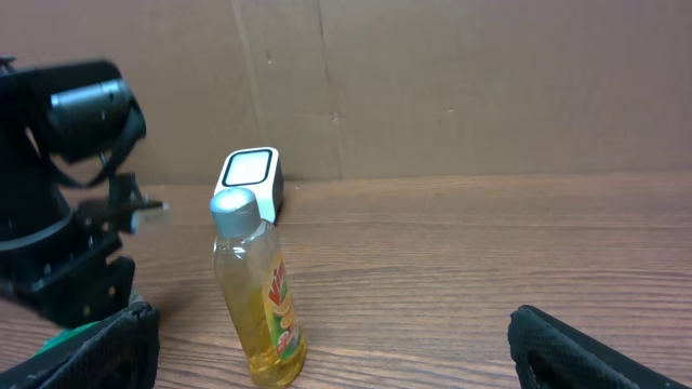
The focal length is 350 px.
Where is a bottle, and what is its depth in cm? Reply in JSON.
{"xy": [249, 259], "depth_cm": 24.2}
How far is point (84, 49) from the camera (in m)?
0.67
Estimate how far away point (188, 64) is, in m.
0.63
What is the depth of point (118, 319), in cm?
7.9
